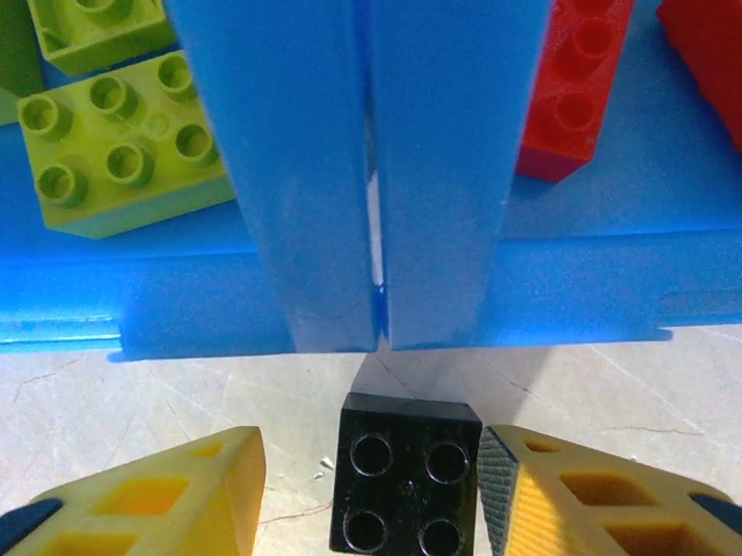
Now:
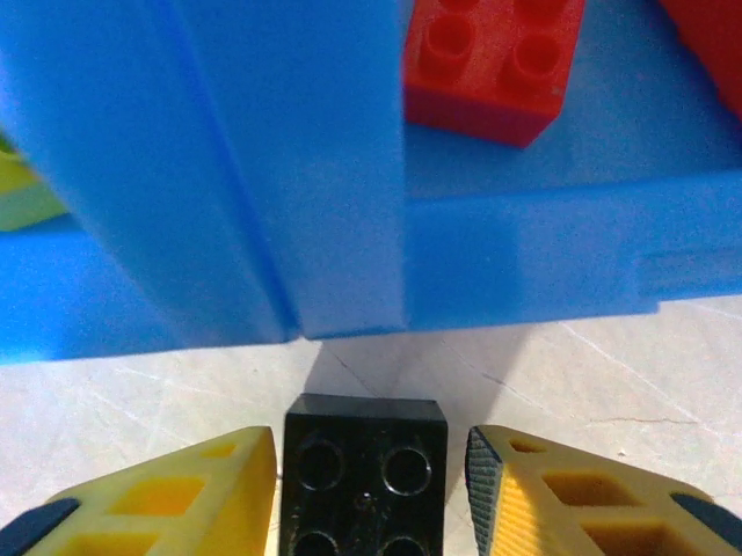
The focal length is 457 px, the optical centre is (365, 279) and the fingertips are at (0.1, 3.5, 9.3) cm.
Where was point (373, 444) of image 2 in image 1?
[417, 439]
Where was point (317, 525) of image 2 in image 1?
[365, 506]
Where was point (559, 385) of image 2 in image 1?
[579, 395]
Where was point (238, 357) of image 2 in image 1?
[294, 358]
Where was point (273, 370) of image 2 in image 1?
[324, 370]
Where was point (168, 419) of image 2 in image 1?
[229, 409]
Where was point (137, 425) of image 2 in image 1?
[201, 413]
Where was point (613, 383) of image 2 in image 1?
[628, 396]
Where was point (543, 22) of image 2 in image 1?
[579, 81]
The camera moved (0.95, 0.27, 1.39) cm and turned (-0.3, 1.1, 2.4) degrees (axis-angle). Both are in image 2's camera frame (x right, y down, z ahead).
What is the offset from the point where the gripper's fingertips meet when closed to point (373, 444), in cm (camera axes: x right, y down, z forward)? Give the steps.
In image 1: (417, 439)
Lens distortion: small
With the camera's turn undone = (417, 439) rotated by (0.3, -1.1, -2.4) degrees = (415, 434)
Shift in x = 415 - 373 = 42 px
Pixels from centre = 415 - 365 = 50 px
Depth = (focal length · move right - pixels from centre · move ahead) / shift = (457 · 0.95 - 50 · 1.39) / 42 = (434.15 - 69.5) / 42 = 364.65 / 42 = 8.7 cm
Right of the camera = (x - centre x) · depth / focal length = (373 - 365) · 8.7 / 457 = 0.2 cm
Down from the camera = (y - centre y) · depth / focal length = (444 - 279) · 8.7 / 457 = 3.1 cm
From the fingertips = (right, down, depth) - fingertips = (0.2, 3.1, 8.7) - (0.1, 3.5, 9.3) = (0.1, -0.4, -0.6) cm
Between the fingers? yes
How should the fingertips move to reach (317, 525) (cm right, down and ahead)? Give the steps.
In image 1: (365, 506)
Lens distortion: small
With the camera's turn undone = (365, 506) rotated by (0.3, -1.1, -2.4) degrees = (366, 503)
Shift in x = 366 - 317 = 49 px
Pixels from centre = 366 - 365 = 1 px
Depth = (focal length · move right - pixels from centre · move ahead) / shift = (457 · 0.95 - 1 · 1.39) / 49 = (434.15 - 1.39) / 49 = 432.76 / 49 = 8.8 cm
Right of the camera = (x - centre x) · depth / focal length = (317 - 365) · 8.8 / 457 = -0.9 cm
Down from the camera = (y - centre y) · depth / focal length = (525 - 279) · 8.8 / 457 = 4.7 cm
From the fingertips = (right, down, depth) - fingertips = (-0.9, 4.7, 8.8) - (0.1, 3.5, 9.3) = (-1.0, 1.2, -0.5) cm
Between the fingers? yes
